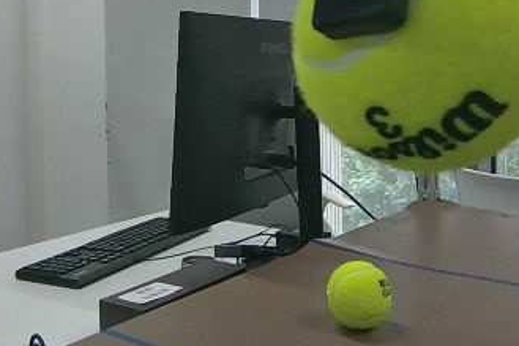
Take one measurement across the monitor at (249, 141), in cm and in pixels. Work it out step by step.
True size ≈ 31.6 cm
Endpoints: (246, 210), (255, 18)
Apparent size = √((255 - 246)² + (210 - 18)²) = 192 px
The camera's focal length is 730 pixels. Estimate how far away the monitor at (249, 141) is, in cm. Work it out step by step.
Distance = focal length · true size / apparent size = 730 · 31.6 / 192 = 120.1 cm
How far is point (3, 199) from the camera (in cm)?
255.4
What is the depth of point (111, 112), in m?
2.418
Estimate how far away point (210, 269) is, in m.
1.106
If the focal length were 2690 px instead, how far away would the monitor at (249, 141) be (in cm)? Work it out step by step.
Distance = focal length · true size / apparent size = 2690 · 31.6 / 192 = 442.7 cm
